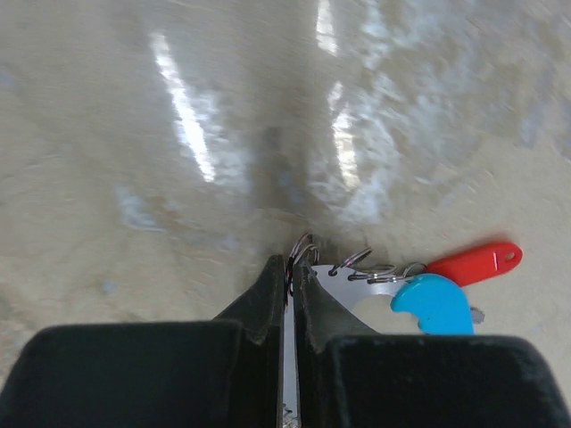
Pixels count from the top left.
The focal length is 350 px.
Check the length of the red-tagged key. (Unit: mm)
38
